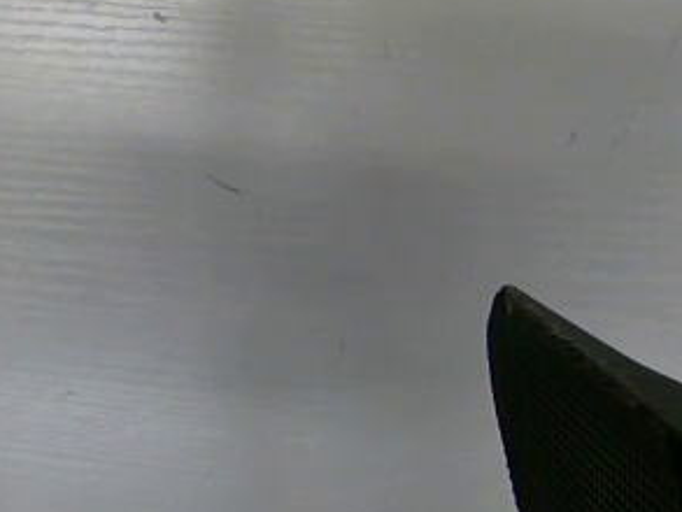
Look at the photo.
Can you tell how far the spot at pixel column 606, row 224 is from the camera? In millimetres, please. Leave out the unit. 313
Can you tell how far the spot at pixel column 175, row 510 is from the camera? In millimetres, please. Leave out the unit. 318
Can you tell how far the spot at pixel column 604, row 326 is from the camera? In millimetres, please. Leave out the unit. 320
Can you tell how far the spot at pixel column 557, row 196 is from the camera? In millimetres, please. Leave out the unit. 309
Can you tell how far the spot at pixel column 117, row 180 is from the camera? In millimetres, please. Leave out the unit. 290
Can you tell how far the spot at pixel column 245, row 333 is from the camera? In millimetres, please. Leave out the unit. 307
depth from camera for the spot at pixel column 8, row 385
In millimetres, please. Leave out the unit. 301
